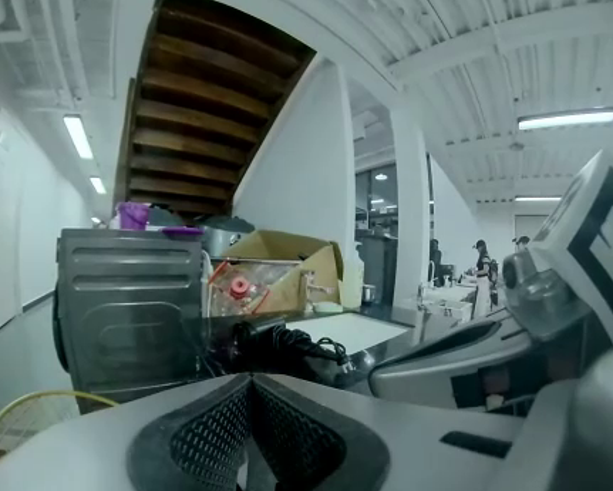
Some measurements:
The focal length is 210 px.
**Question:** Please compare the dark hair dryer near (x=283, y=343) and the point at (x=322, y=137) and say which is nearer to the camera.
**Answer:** the dark hair dryer near (x=283, y=343)

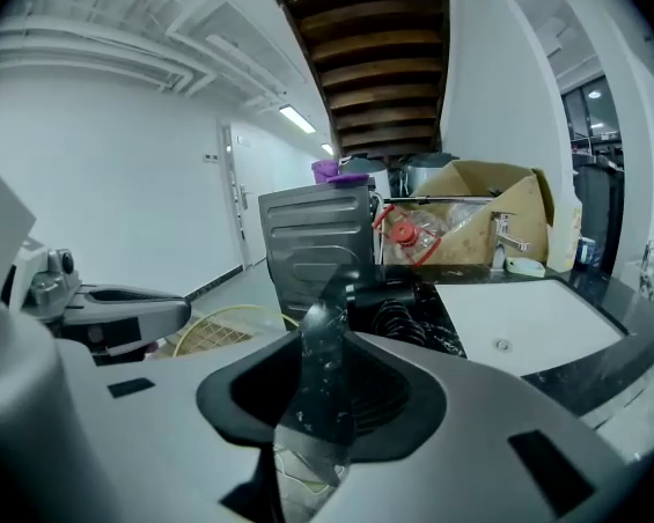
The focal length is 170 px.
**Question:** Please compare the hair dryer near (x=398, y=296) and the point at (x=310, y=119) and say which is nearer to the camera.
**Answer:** the hair dryer near (x=398, y=296)

